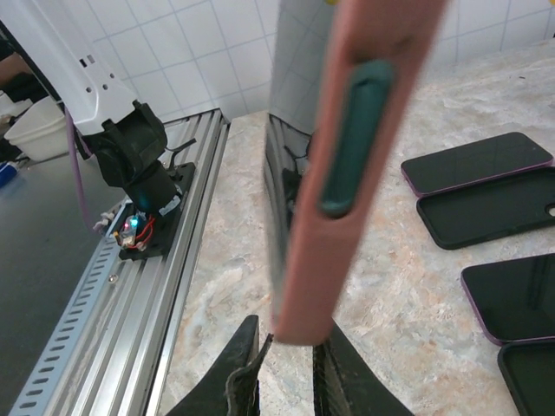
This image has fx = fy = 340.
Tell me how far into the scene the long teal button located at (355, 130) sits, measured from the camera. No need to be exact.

4cm

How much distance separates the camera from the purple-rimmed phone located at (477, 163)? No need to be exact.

38cm

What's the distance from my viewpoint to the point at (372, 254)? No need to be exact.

34cm

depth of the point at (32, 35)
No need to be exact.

32cm

